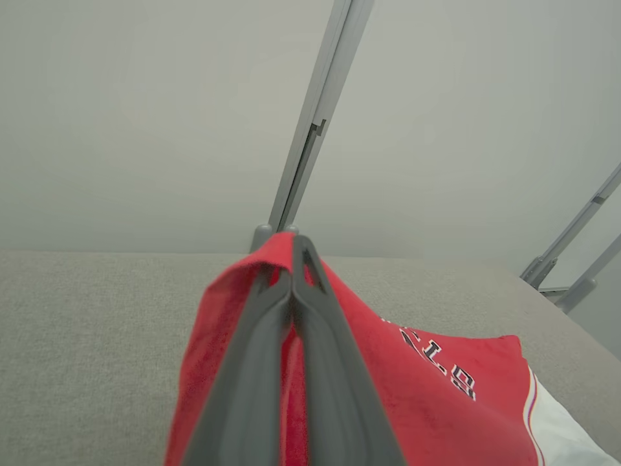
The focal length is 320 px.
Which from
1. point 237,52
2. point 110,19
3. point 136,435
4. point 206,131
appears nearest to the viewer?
point 136,435

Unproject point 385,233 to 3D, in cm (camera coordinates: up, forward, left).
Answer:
(-0.3, 87.3, -20.5)

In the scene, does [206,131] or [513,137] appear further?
[513,137]

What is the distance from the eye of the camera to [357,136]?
26.25 inches

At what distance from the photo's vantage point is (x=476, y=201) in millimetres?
899

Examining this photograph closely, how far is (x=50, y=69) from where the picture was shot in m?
0.427

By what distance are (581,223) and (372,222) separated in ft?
2.547

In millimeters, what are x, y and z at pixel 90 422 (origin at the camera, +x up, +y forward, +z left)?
(-135, 215, 156)

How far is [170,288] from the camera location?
33.9cm

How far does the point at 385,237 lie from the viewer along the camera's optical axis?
88.3cm

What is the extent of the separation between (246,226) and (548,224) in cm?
101.4

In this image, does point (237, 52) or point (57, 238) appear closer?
point (237, 52)

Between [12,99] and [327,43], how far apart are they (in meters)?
0.505

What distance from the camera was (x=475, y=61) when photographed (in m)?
0.638

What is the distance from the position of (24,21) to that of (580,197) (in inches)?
56.67

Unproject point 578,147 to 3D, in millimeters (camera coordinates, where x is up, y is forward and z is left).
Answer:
(241, 887, -759)

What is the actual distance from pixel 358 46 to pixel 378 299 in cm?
44.5

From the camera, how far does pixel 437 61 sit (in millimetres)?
618

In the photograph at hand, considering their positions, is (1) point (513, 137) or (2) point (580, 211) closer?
(1) point (513, 137)

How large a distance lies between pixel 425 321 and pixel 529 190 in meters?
0.765

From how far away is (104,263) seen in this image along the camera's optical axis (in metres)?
0.347

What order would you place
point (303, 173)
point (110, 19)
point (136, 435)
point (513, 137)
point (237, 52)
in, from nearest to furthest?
point (136, 435), point (110, 19), point (237, 52), point (303, 173), point (513, 137)

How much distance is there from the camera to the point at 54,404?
216 millimetres
